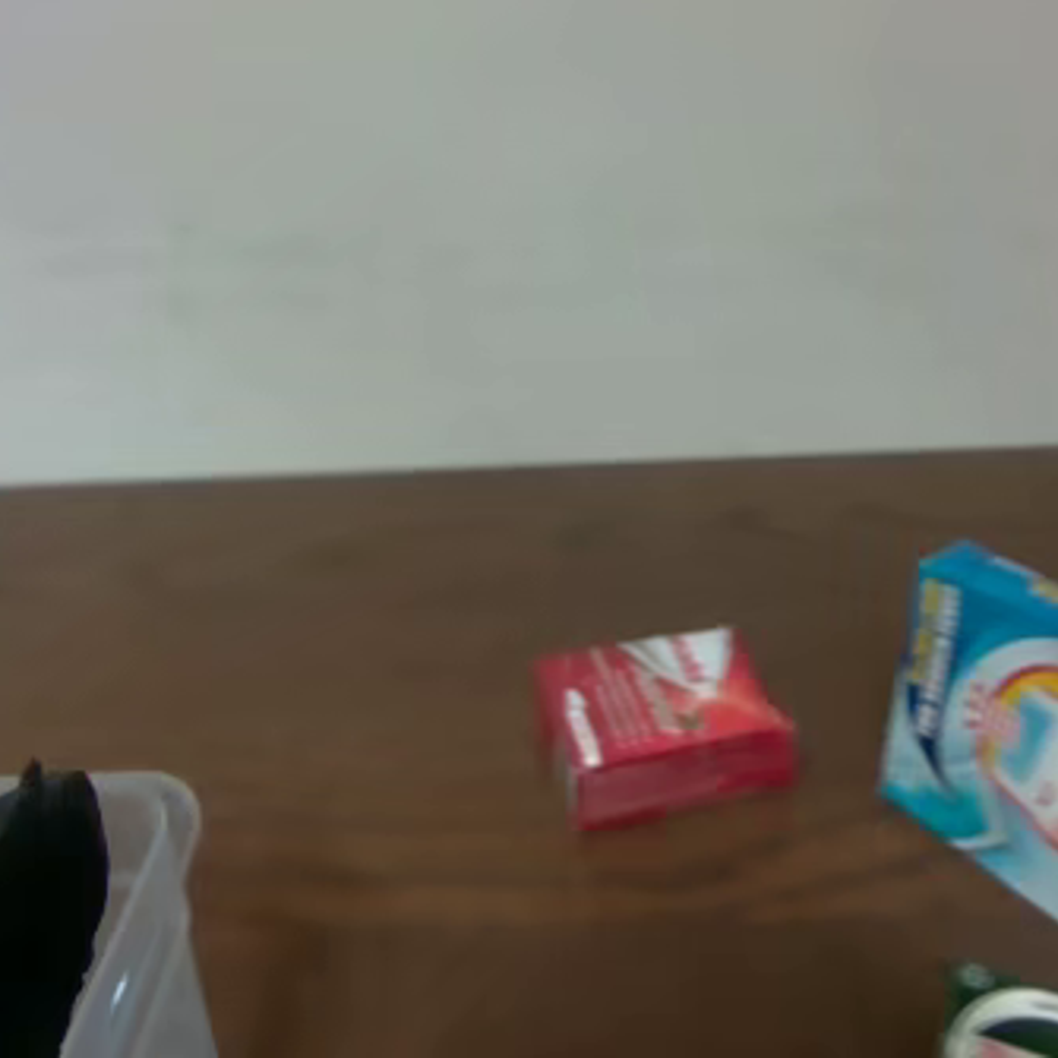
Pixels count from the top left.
- the red box_width: 8.1 cm
- the red box depth estimate: 37.2 cm
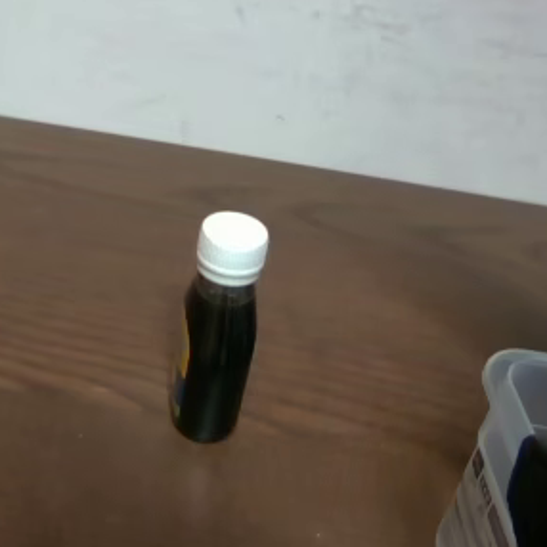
- the dark bottle_width: 3.2 cm
- the dark bottle depth estimate: 25.9 cm
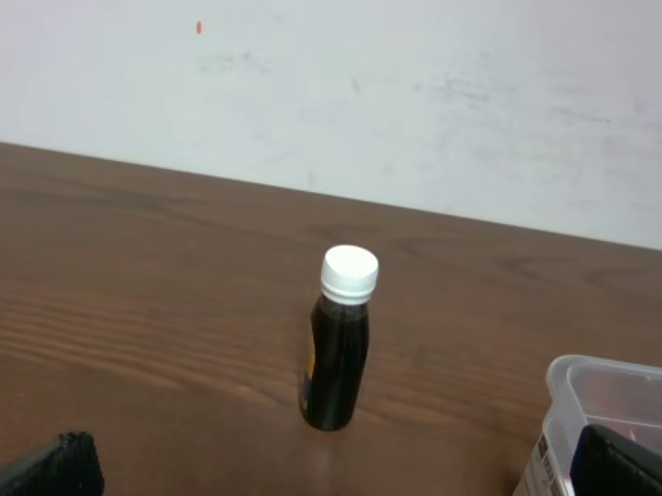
- the dark bottle depth estimate: 26.0 cm
